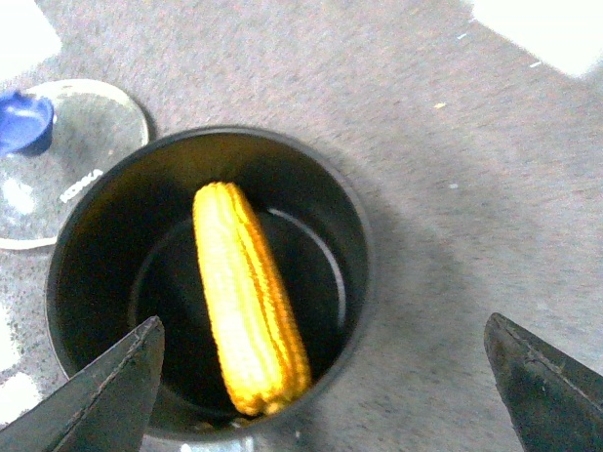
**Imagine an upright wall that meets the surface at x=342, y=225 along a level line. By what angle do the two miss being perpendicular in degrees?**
90

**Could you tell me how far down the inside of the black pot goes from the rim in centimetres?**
8

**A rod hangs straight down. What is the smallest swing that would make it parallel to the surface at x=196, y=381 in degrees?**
89

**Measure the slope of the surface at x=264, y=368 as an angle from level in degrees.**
2

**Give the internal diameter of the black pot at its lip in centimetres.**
16

